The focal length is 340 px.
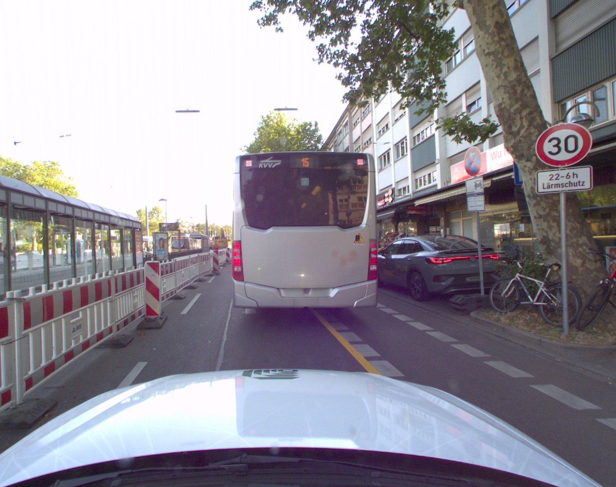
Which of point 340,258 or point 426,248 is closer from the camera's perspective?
point 340,258

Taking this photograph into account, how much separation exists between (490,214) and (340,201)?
42.3ft

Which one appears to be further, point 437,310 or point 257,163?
point 437,310

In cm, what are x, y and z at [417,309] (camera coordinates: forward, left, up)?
(799, -237, -143)

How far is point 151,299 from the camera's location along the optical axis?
20.4 feet

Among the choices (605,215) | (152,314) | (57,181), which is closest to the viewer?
(152,314)

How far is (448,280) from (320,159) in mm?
4306

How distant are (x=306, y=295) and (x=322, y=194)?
173cm

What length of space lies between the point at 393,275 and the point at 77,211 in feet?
30.3

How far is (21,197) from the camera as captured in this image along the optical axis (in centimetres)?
645

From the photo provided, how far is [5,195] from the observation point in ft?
19.5

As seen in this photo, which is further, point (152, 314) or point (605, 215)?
point (605, 215)

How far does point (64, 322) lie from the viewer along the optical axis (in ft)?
11.8

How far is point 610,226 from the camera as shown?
1738 cm

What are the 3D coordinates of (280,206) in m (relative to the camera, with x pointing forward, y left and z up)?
(5.81, 0.49, 0.62)

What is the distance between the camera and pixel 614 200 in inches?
674

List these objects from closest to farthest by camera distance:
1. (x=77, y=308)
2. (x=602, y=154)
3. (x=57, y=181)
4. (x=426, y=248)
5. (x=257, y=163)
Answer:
(x=77, y=308)
(x=257, y=163)
(x=426, y=248)
(x=602, y=154)
(x=57, y=181)

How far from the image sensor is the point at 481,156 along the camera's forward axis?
23.0 feet

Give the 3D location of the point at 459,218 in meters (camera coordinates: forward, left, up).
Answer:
(19.02, -7.76, 1.31)

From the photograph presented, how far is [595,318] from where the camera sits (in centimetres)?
534

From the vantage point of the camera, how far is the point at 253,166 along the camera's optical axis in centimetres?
575

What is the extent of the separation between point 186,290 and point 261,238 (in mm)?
6097

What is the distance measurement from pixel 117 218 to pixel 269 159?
365 inches
